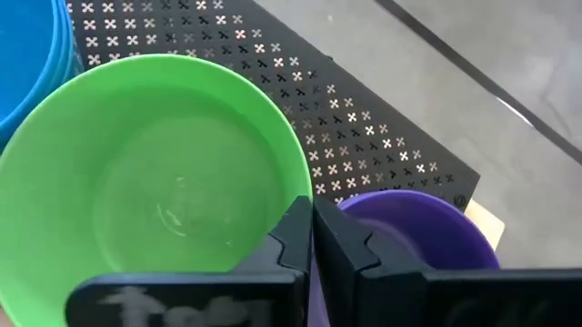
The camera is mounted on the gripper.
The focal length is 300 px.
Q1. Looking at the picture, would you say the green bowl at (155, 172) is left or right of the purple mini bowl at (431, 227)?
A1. left

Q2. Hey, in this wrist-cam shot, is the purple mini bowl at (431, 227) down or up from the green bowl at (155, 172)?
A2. down

